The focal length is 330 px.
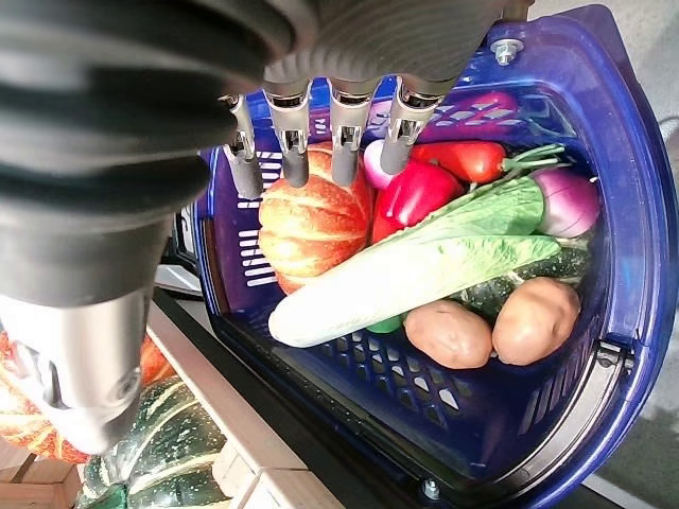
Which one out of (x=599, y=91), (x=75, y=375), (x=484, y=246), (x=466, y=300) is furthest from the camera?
(x=466, y=300)

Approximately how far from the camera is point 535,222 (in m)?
0.28

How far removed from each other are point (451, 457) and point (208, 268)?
0.37 m

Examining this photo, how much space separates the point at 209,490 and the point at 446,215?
297mm

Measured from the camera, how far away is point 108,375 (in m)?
0.07

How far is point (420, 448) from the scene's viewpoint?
0.28 meters

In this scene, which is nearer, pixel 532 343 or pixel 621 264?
pixel 621 264

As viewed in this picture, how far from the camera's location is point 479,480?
23.8 centimetres

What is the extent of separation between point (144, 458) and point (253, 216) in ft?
1.05

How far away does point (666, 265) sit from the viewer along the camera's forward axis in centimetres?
14.9

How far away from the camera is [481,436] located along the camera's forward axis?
287mm

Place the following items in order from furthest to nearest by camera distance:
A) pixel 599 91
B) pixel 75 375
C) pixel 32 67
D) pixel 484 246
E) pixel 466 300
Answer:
pixel 466 300 → pixel 484 246 → pixel 599 91 → pixel 75 375 → pixel 32 67

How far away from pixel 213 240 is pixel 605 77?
0.43 meters

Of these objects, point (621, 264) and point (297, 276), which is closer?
point (621, 264)

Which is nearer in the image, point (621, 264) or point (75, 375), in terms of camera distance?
point (75, 375)

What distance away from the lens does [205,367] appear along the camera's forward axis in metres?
0.37

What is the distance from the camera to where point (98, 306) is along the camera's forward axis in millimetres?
55

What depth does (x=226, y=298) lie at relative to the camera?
483 mm

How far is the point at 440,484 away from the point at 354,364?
15.6 cm

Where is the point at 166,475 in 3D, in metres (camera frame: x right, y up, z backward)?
(-0.131, -0.172, -0.282)

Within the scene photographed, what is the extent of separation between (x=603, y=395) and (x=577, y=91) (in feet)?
0.50

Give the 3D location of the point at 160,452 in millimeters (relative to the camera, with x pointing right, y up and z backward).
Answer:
(-143, -161, -298)

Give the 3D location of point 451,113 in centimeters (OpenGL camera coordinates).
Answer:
(10.1, 12.2, -26.4)
